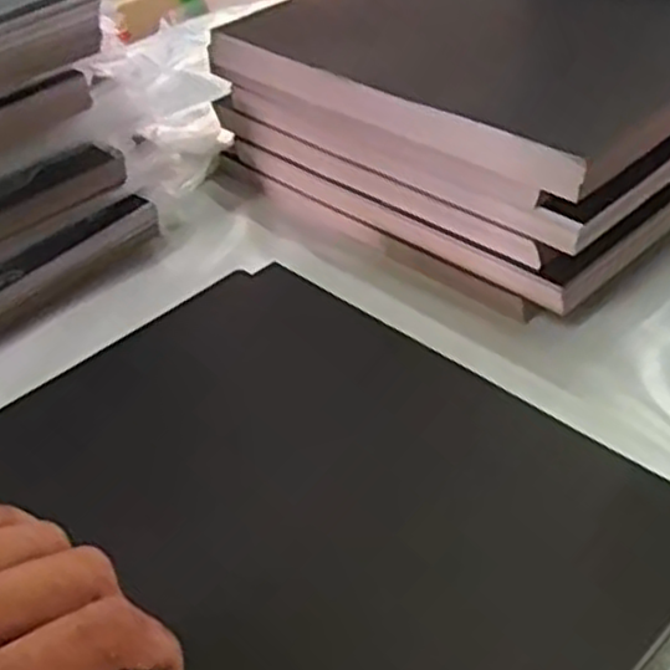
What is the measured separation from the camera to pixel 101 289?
1010mm

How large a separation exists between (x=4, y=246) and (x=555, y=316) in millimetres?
592

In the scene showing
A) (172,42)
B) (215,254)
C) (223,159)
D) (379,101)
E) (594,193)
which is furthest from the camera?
(172,42)

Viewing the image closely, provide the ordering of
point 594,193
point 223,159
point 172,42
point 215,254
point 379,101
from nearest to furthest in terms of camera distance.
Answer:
point 594,193
point 379,101
point 215,254
point 223,159
point 172,42

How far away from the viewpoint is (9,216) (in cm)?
92.2

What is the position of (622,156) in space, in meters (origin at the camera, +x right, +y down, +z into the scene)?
(0.260, -0.162, 0.798)

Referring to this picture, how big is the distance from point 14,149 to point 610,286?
0.662 meters

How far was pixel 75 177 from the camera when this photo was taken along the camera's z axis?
94.3 cm

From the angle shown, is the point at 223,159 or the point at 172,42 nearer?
the point at 223,159

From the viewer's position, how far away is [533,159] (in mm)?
790

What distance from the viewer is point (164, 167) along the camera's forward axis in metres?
1.070

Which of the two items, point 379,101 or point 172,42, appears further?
point 172,42

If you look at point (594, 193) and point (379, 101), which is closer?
point (594, 193)

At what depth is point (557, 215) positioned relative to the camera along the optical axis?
2.760ft

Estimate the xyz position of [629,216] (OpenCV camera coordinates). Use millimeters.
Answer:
(293, -118, 878)

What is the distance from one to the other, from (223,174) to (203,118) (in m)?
0.147

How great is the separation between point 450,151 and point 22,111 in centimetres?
45.0

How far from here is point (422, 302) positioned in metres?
1.003

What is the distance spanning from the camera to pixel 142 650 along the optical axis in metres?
0.224

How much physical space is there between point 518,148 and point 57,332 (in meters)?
0.518

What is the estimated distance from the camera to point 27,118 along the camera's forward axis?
93.2cm

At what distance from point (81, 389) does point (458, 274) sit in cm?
42.8

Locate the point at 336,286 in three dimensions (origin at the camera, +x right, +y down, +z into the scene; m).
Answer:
(0.001, -0.057, 1.031)
